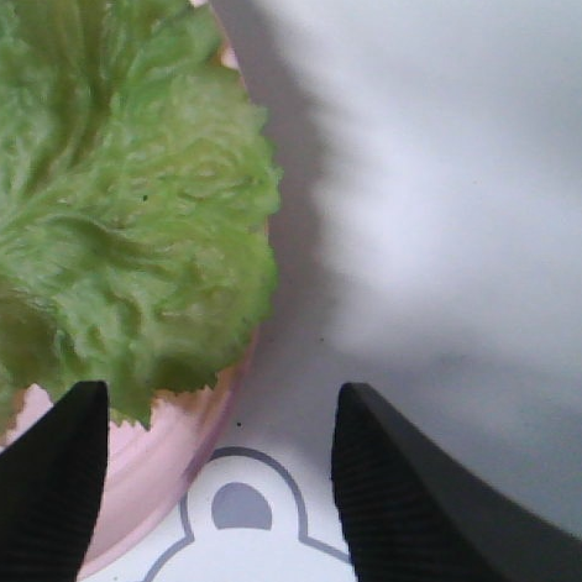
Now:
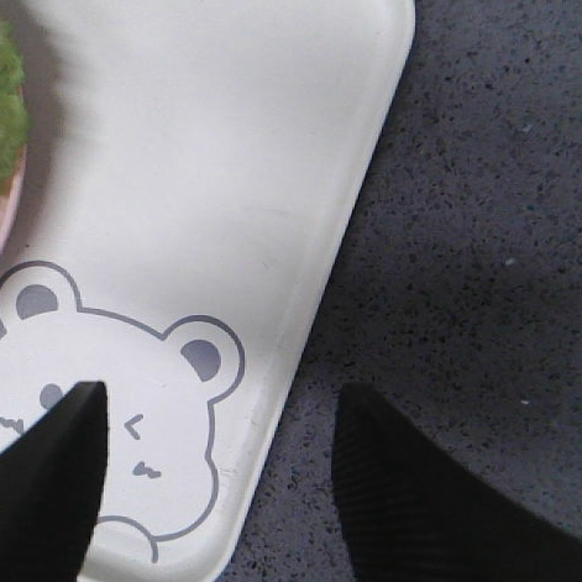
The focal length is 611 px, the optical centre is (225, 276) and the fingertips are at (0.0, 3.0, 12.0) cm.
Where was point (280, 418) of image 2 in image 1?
out of view
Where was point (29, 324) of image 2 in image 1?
[226, 538]
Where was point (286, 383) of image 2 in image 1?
out of view
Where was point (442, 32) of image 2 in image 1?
out of view
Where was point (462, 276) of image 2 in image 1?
out of view
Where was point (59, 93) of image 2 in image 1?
[319, 200]
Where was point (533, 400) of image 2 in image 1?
out of view
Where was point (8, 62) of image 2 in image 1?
[255, 174]
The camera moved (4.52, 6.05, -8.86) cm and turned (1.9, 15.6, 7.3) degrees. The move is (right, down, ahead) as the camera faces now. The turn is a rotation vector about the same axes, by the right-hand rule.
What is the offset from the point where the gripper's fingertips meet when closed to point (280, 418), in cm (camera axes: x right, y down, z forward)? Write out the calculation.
In image 1: out of view, so can't triangulate
Depth by eye ≈ 24.7 cm
Right of the camera = (x − centre x) × depth / focal length = (280 − 225) × 24.7 / 611 = 2.2 cm
Down from the camera = (y − centre y) × depth / focal length = (418 − 276) × 24.7 / 611 = 5.7 cm
Offset = (right, down, depth) − fingertips = (2.2, 5.7, 24.7) − (0.0, 3.0, 12.0) = (2.2, 2.7, 12.7) cm
Would the fingertips close on that exact spot? no
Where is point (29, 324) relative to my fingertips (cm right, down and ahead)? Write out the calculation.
In image 1: (226, 538)
Lens distortion: small
Without the rotation = (226, 538) rotated by (-1.9, -15.6, -7.3) degrees = (92, 579)
Shift in y = 579 − 324 = 255 px
Pixels from centre = 579 − 276 = 303 px
Depth = (focal length × move down − pixels from centre × move ahead) / shift = (611 × 6.05 − 303 × (-8.86)) / 255 = (3696.55 − (-2684.58)) / 255 = 6381.13 / 255 = 25.0 cm
Right of the camera = (x − centre x) × depth / focal length = (29 − 225) × 25.0 / 611 = -8.0 cm
Down from the camera = (y − centre y) × depth / focal length = (324 − 276) × 25.0 / 611 = 2.0 cm
Offset = (right, down, depth) − fingertips = (-8.0, 2.0, 25.0) − (0.0, 3.0, 12.0) = (-8.0, -1.0, 13.0) cm
Would the fingertips close on that exact spot? no
